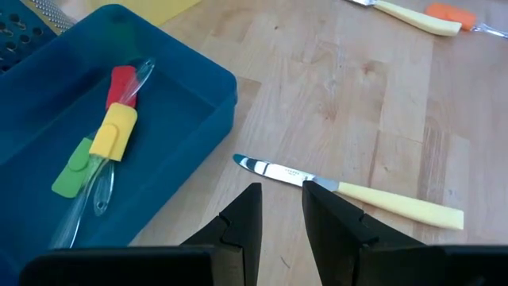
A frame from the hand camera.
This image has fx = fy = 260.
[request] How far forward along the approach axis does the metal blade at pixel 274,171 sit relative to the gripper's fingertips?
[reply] approx. 13.5 cm
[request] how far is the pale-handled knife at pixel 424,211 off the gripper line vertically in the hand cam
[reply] 7.9 cm down
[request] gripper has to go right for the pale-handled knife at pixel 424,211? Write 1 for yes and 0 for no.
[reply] 1
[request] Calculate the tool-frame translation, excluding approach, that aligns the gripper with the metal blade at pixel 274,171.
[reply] 0.7 cm right / 5.6 cm down
